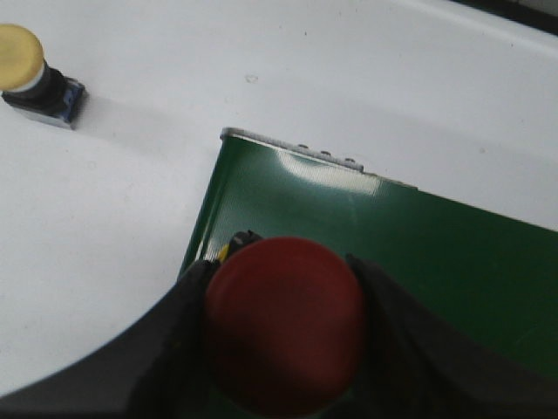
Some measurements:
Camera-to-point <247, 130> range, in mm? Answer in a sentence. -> In this image, the depth of point <247, 130> is roughly 307 millimetres.
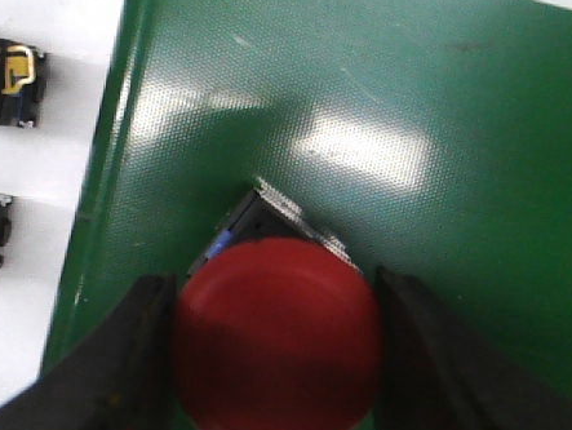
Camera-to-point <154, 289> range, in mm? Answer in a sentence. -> In this image, the depth of point <154, 289> is roughly 115 millimetres.
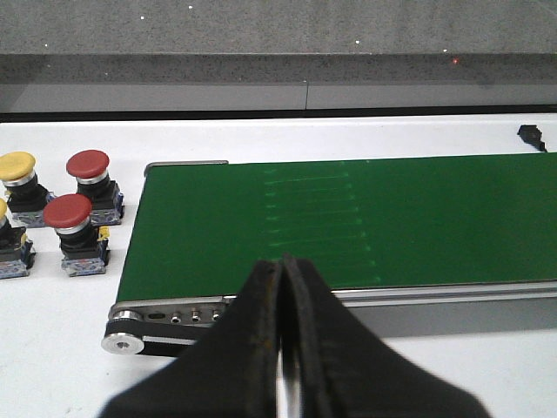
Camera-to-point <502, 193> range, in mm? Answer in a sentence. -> In this image, the depth of point <502, 193> is roughly 390 millimetres.
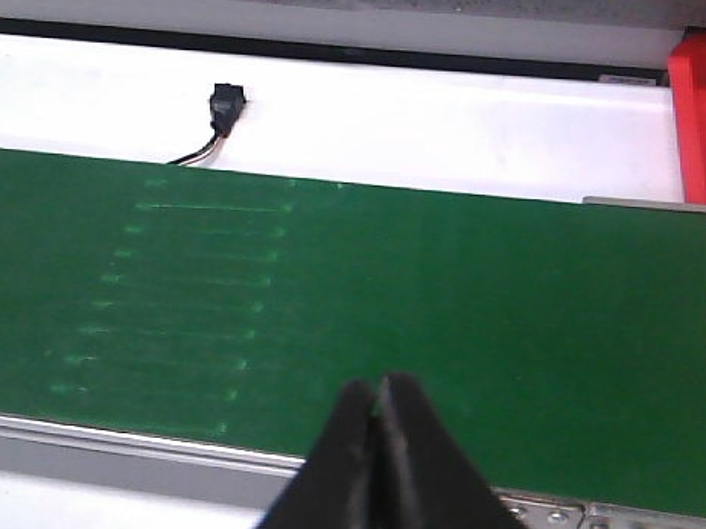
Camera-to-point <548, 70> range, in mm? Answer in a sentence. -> In this image, the depth of point <548, 70> is roughly 523 millimetres.
